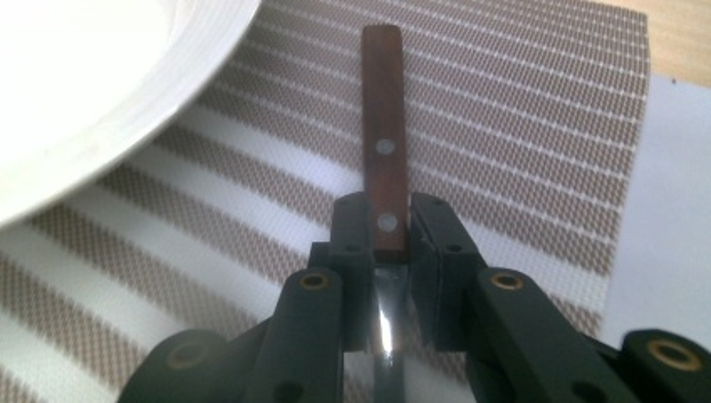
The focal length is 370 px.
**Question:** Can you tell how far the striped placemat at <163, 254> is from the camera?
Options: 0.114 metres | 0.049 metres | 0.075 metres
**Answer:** 0.114 metres

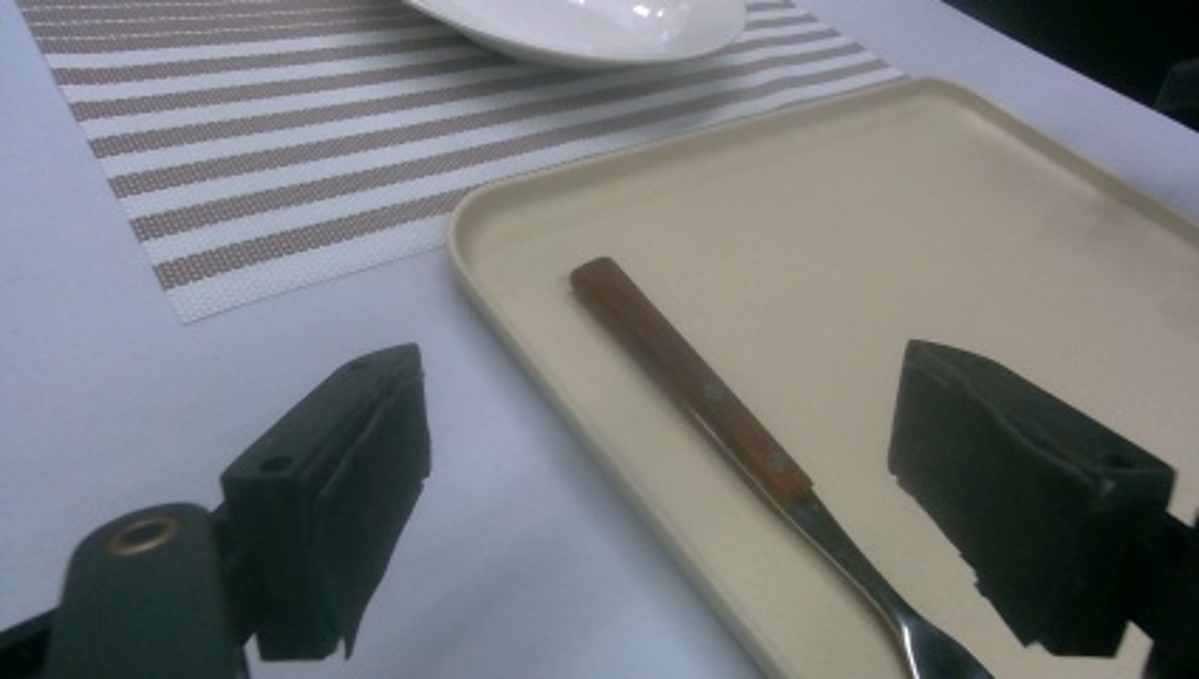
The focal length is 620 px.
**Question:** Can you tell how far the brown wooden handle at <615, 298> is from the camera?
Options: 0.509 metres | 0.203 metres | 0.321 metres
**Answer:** 0.203 metres

